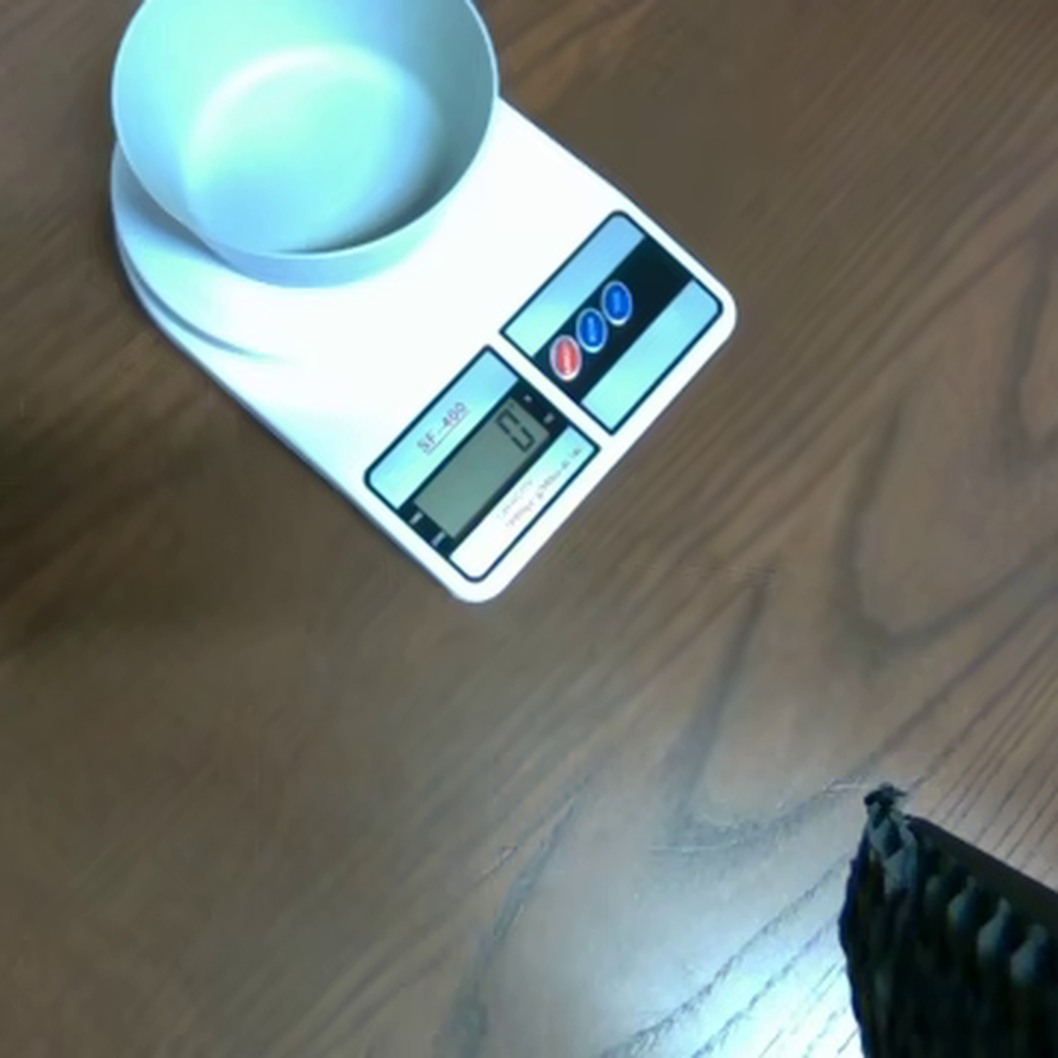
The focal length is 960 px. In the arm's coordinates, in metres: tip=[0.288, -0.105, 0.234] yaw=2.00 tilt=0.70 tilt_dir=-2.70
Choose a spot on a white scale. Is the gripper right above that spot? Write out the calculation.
White scale: at (462, 380)
Spot straight below the gripper: (412, 797)
Offset right in the image ≈ 0.017 m
Offset up in the image ≈ 0.144 m
Image right, in the arm's axes = (cos(yaw), sin(yaw)) = (cos(2.00), sin(2.00)) = (-0.416, 0.909)
Image up, in the arm's axes = (-sin(yaw), cos(yaw)) = (-0.909, -0.416)
Move = offset right × image right + offset up × image up = 0.017 × (-0.416, 0.909) + 0.144 × (-0.909, -0.416) = (-0.138, -0.044) m
Goal = tip + move = (0.288, -0.105) + (-0.138, -0.044) = (0.150, -0.149) m
Length of the move = √((-0.138)² + (-0.044)²) = 0.145 m
Lined up (within 0.02 m)? 0.145 ≥ 0.02, so no
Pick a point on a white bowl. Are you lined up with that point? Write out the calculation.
White bowl: at (304, 107)
Spot straight below the gripper: (412, 797)
Offset right in the image ≈ -0.040 m
Offset up in the image ≈ 0.242 m
Image right, in the arm's axes = (cos(yaw), sin(yaw)) = (cos(2.00), sin(2.00)) = (-0.416, 0.909)
Image up, in the arm's axes = (-sin(yaw), cos(yaw)) = (-0.909, -0.416)
Move = offset right × image right + offset up × image up = -0.040 × (-0.416, 0.909) + 0.242 × (-0.909, -0.416) = (-0.203, -0.137) m
Goal = tip + move = (0.288, -0.105) + (-0.203, -0.137) = (0.085, -0.242) m
Length of the move = √((-0.203)² + (-0.137)²) = 0.245 m
Lined up (within 0.02 m)? 0.245 ≥ 0.02, so no
